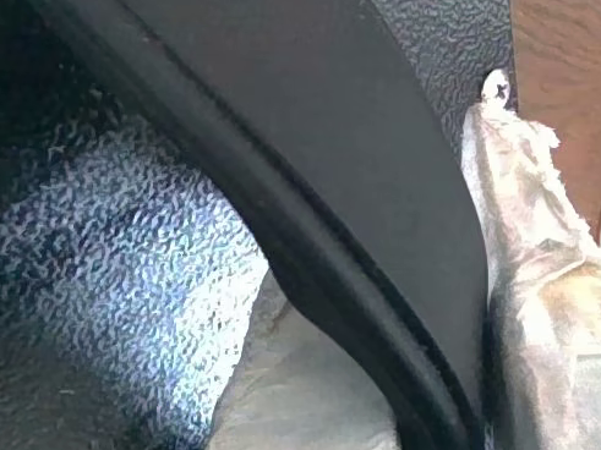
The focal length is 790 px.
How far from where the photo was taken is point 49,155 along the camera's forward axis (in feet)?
1.129

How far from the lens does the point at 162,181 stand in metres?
0.382

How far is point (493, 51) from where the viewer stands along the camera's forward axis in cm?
50.1

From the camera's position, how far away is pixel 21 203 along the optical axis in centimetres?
34.3

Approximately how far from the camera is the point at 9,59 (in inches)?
12.72
